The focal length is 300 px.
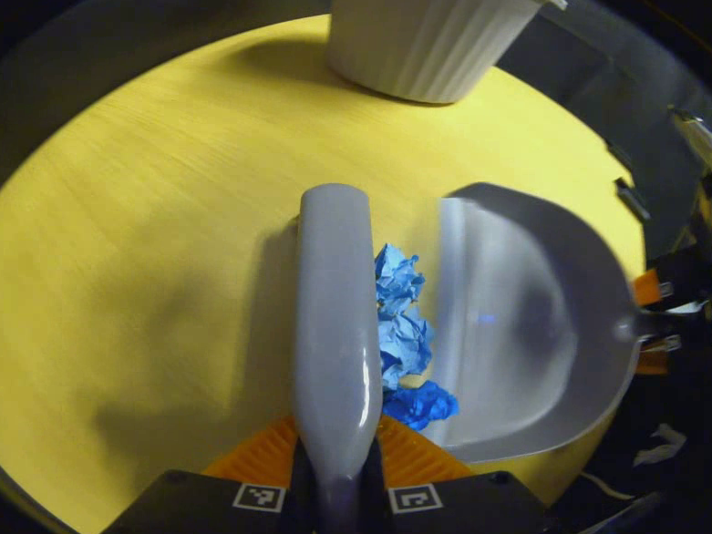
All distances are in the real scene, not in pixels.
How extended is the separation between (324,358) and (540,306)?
0.173 metres

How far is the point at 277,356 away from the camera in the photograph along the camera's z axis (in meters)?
0.153

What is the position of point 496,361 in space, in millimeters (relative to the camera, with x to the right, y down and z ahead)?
(95, 70, 170)

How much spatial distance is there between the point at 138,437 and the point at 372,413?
0.534ft

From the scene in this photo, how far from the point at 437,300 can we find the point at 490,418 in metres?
0.100

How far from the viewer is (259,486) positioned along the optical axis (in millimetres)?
62

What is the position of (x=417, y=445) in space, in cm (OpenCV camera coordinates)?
(2.7, 8.2, 9.7)

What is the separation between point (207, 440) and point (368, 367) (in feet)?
0.396

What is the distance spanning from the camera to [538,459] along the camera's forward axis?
0.144m

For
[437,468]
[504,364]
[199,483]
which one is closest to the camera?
[199,483]

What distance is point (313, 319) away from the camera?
114mm

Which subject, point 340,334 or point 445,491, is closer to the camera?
point 445,491

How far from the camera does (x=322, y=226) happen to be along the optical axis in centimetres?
13.6

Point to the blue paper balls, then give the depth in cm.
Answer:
(405, 335), 14.0 cm

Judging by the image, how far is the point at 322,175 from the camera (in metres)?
0.193

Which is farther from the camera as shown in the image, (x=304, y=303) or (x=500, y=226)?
(x=500, y=226)

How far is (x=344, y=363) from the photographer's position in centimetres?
10.7

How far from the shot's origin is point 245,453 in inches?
3.38
